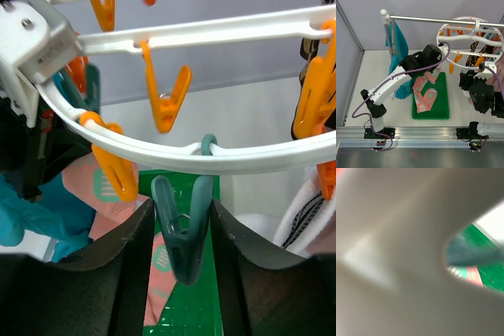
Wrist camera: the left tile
Distance, please: fingertips to the teal clip at (182,245).
=> 20 mm
